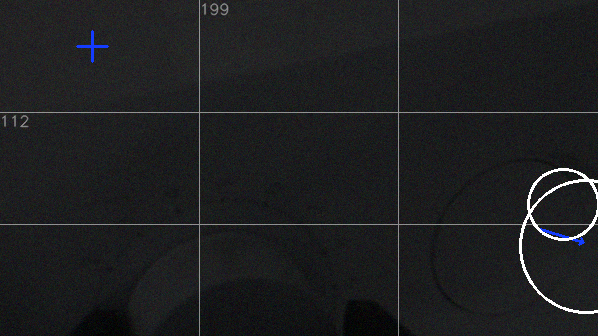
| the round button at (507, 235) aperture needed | 4 centimetres |
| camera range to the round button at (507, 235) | 13 centimetres |
